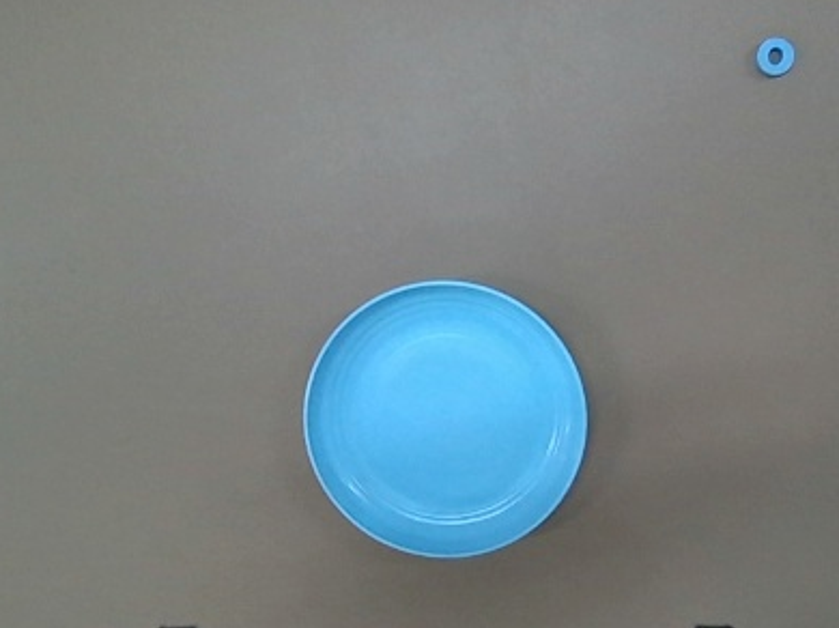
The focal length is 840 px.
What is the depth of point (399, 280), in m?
0.592
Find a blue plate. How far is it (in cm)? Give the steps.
Pixel: (444, 401)
Endpoints: (304, 419), (586, 419)
Size in pixels = 586 − 304 = 282 px
Real size ≈ 19.7 cm
Distance from the camera = focal length × real size / size in pixels = 840 × 19.7 / 282 = 58.7 cm
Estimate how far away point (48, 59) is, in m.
0.574
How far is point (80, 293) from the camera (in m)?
0.594
